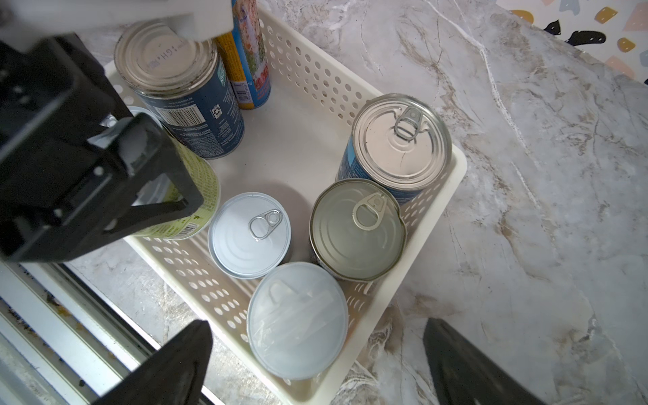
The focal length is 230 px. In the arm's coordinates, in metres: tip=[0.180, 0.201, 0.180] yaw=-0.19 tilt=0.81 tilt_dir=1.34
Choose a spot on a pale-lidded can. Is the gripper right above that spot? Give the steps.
Pale-lidded can: pixel (358, 234)
Going straight down, the gripper lands at: (316, 312)
Error right in the picture: about 0.031 m
Error up in the picture: about 0.052 m
Picture right, in the arm's axes = (cos(yaw), sin(yaw)) = (cos(-0.19), sin(-0.19)) = (0.982, -0.189)
Picture up, in the arm's axes = (-sin(yaw), cos(yaw)) = (0.189, 0.982)
Move = error right * picture right + error up * picture up = 0.031 * (0.982, -0.189) + 0.052 * (0.189, 0.982) = (0.040, 0.045) m
Goal = tip + move = (0.180, 0.201) + (0.040, 0.045) = (0.220, 0.246) m
Distance to move = sqrt(0.040^2 + 0.045^2) = 0.060 m
Lined up (within 0.02 m)? 0.060 >= 0.02, so no
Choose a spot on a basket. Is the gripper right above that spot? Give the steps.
Basket: pixel (284, 161)
Going straight down, the gripper lands at: (316, 312)
Error right in the picture: about -0.042 m
Error up in the picture: about 0.161 m
Picture right, in the arm's axes = (cos(yaw), sin(yaw)) = (cos(-0.19), sin(-0.19)) = (0.982, -0.189)
Picture up, in the arm's axes = (-sin(yaw), cos(yaw)) = (0.189, 0.982)
Move = error right * picture right + error up * picture up = -0.042 * (0.982, -0.189) + 0.161 * (0.189, 0.982) = (-0.011, 0.166) m
Goal = tip + move = (0.180, 0.201) + (-0.011, 0.166) = (0.169, 0.367) m
Distance to move = sqrt((-0.011)^2 + 0.166^2) = 0.166 m
Lined up (within 0.02 m)? 0.166 >= 0.02, so no
